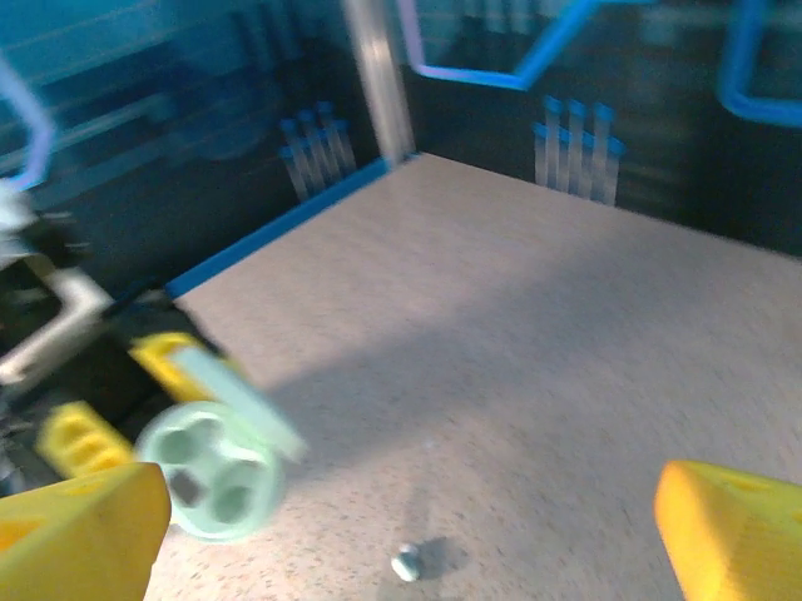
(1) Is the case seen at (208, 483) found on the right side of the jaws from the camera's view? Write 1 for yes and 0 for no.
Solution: 0
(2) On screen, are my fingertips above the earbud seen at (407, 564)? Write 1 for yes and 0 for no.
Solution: 1
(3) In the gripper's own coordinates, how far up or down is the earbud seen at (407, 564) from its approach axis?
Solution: down 25.6 cm
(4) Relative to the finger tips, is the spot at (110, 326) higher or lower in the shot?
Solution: higher
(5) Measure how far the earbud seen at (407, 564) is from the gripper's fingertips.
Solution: 30.7 cm
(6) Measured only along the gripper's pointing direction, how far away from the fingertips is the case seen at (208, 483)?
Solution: 6.1 cm
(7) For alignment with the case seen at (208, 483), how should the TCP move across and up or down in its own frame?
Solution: left 7.2 cm; down 6.4 cm
